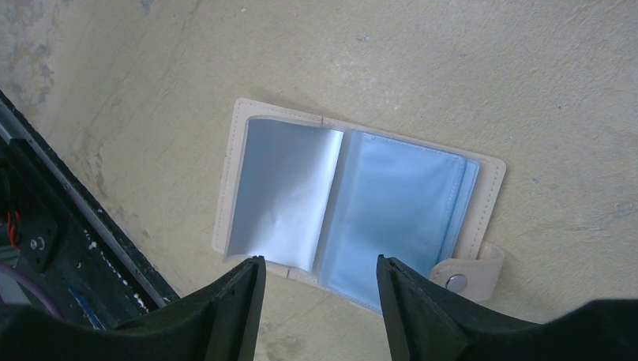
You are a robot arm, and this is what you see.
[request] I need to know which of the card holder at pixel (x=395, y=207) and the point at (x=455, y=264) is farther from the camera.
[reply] card holder at pixel (x=395, y=207)
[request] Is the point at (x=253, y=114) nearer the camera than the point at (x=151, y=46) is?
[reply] yes
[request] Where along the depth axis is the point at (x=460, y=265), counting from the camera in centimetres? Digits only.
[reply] 15
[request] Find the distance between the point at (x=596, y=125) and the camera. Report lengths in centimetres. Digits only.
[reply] 15
